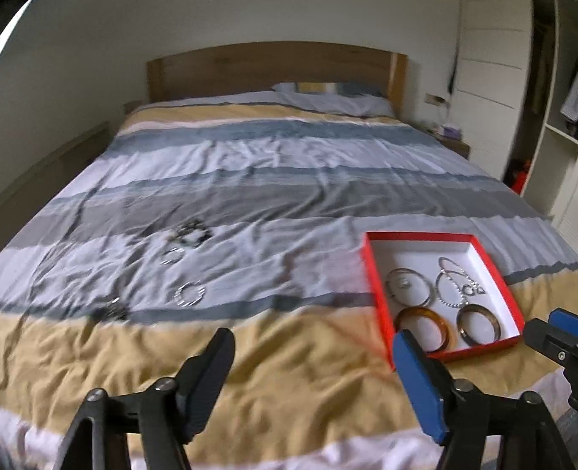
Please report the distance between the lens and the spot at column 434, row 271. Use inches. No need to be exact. 14
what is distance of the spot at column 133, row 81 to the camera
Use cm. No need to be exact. 147
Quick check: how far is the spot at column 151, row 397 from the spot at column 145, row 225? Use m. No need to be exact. 0.47
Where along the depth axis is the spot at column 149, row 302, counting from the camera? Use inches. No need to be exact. 12
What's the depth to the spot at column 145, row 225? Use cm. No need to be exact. 46
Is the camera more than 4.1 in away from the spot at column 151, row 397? no
